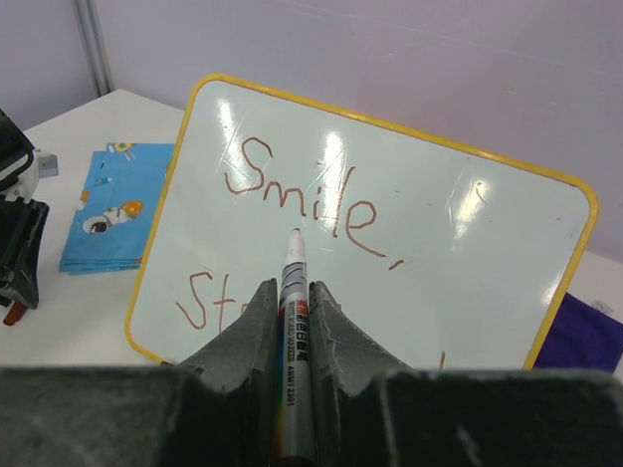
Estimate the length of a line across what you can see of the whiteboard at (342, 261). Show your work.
Actual size ~ 34.4 cm
Edges: (158, 208), (550, 321)
Size in the image = sqrt((550 - 158)**2 + (321 - 208)**2) = 408 px
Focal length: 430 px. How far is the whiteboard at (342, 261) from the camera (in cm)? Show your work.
Depth = focal length * actual size / size in the image = 430 * 34.4 / 408 = 36.3 cm
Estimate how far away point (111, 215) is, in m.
0.604
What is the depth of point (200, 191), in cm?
39.5
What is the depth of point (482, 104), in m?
0.606
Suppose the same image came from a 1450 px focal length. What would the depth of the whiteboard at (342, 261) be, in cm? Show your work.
Depth = focal length * actual size / size in the image = 1450 * 34.4 / 408 = 122.3 cm
